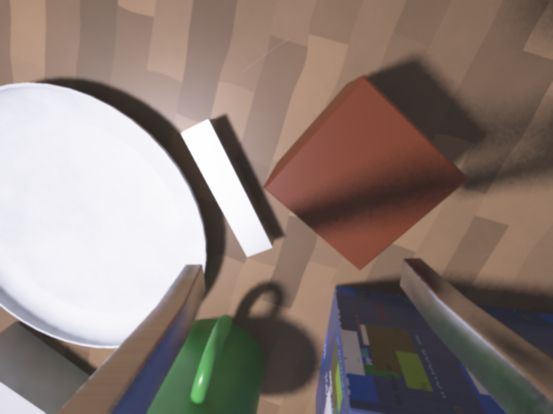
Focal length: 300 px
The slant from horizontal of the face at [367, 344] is 90°.
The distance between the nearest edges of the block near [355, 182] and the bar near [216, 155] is 2.5 cm.
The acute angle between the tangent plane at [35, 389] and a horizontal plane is 90°.
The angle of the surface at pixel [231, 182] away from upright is 90°.
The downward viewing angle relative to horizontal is 69°.
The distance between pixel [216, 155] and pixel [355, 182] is 9.2 cm.
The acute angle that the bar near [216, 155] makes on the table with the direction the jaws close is 67°.
